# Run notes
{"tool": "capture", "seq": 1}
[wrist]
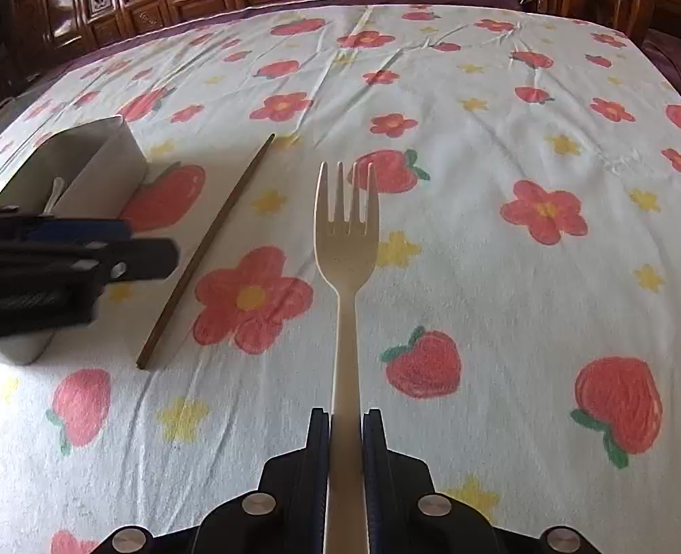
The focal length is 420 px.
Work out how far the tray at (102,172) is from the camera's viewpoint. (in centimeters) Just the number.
26.9
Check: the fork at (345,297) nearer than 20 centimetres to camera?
Yes.
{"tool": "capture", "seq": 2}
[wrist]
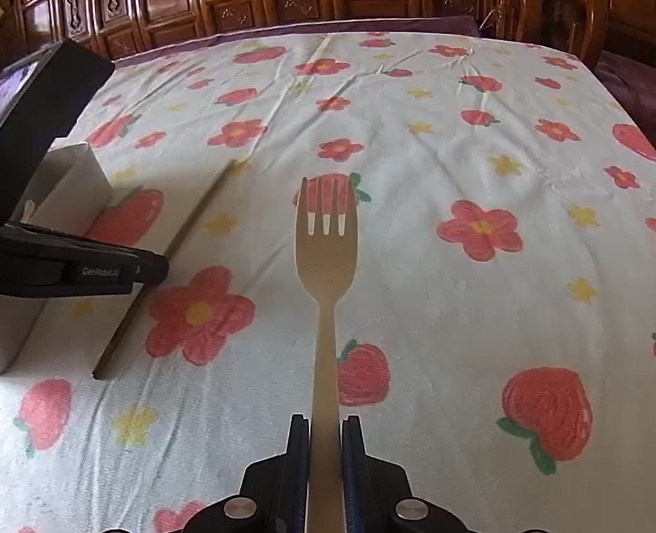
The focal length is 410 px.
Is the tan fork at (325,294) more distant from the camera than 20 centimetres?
No.
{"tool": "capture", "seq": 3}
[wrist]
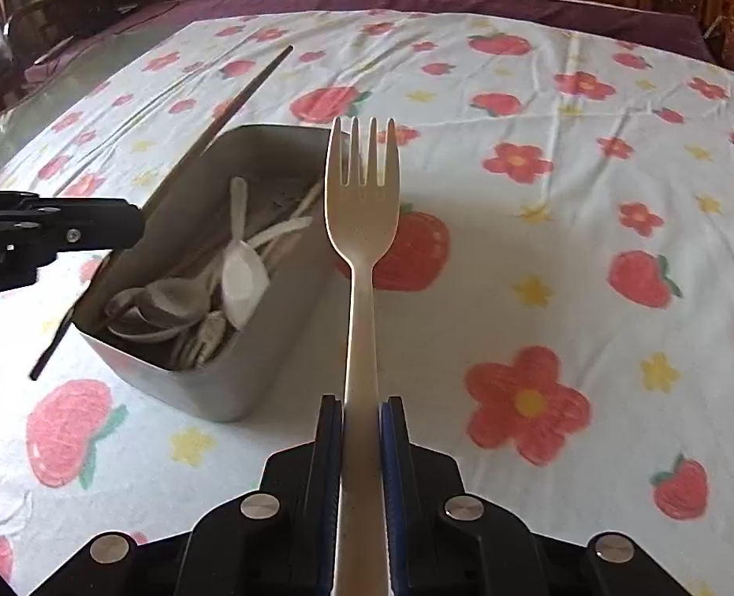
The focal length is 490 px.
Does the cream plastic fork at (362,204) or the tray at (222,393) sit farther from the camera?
tray
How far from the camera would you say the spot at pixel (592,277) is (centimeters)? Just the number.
29.0
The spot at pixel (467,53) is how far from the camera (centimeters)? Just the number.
52.0
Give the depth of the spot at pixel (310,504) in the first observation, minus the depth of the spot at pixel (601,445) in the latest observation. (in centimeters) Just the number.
-14.4
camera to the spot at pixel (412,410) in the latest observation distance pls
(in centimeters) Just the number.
25.0
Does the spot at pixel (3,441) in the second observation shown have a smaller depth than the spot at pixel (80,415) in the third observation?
Yes.
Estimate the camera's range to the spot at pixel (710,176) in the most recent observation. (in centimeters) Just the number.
34.2
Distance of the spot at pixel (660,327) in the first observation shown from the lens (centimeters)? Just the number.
17.3
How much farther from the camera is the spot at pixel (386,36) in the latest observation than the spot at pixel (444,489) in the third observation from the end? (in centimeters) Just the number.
43.3
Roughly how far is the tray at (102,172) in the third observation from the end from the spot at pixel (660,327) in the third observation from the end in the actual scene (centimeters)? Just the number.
37.2
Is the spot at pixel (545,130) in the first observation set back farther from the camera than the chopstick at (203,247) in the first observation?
Yes.
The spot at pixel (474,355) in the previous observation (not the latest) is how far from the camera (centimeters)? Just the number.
19.0
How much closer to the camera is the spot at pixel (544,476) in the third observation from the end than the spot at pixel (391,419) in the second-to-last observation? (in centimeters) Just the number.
3.0
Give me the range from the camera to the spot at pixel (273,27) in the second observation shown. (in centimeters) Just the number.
109.9
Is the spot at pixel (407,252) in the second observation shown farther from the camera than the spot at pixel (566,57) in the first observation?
No.
